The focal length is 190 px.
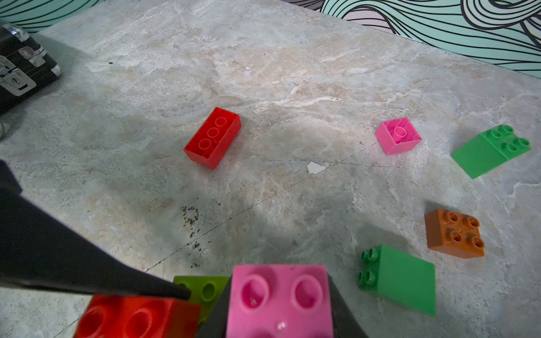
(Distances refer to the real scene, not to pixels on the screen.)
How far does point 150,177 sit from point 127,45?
26.5cm

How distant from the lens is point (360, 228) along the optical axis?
185 mm

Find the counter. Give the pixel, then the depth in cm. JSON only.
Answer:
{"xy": [263, 73], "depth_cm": 29.0}

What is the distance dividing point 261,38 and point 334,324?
0.381 metres

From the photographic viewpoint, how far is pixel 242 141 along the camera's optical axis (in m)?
0.229

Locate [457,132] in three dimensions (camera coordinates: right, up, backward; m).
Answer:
(0.236, 0.042, -0.246)

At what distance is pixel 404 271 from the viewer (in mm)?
140

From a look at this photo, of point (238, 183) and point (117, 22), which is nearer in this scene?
point (238, 183)

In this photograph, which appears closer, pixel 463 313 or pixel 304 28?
pixel 463 313

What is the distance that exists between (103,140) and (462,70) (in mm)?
528

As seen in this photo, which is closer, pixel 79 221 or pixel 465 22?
pixel 79 221

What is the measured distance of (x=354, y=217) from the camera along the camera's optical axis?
0.189 m

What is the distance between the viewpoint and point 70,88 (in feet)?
0.896

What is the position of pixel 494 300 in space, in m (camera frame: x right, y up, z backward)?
(0.185, -0.105, -0.160)

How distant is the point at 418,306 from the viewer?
130mm

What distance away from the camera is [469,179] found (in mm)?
214

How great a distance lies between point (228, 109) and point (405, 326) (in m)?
0.271

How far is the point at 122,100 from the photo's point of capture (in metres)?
0.258
